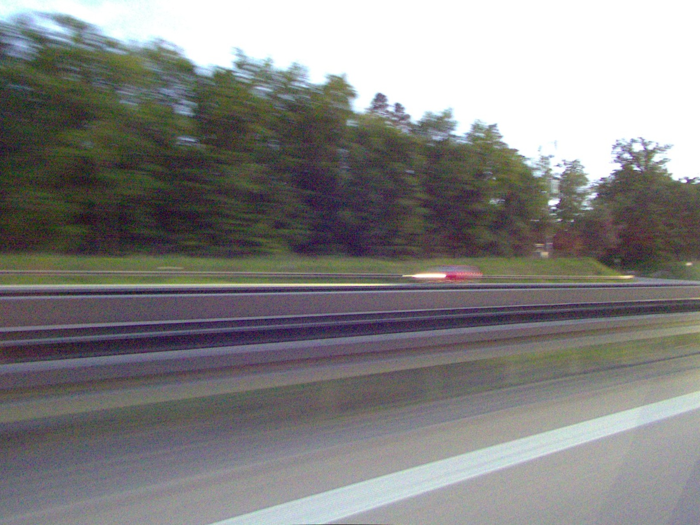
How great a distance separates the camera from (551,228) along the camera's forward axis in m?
55.6

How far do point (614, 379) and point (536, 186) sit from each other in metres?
54.2

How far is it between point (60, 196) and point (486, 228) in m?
41.1

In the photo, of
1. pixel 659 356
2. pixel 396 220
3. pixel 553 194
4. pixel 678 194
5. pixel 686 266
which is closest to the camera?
pixel 659 356

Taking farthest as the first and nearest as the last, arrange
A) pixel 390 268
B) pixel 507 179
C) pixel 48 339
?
pixel 507 179
pixel 390 268
pixel 48 339

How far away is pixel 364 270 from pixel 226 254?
12753 mm

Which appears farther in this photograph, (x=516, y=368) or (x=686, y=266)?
(x=686, y=266)

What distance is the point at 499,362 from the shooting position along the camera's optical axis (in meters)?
6.98

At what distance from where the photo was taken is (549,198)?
6511 centimetres

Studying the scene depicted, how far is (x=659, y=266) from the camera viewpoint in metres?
70.7

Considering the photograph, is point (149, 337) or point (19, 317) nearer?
point (19, 317)

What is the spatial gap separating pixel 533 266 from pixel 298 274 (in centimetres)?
2967

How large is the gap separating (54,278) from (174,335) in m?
25.8

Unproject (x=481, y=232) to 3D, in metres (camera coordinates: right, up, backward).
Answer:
(15.27, 3.31, -50.39)

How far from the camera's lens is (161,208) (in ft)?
146

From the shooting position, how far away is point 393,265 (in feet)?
128

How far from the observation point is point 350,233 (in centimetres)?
4820

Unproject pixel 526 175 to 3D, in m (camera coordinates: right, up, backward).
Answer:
(22.01, 10.37, -54.08)

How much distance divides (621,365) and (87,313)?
733cm

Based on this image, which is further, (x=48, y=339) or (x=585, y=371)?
(x=585, y=371)

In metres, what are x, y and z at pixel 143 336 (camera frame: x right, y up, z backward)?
(-2.19, -0.75, -4.54)

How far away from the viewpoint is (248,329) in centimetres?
506

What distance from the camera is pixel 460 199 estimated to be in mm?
51991
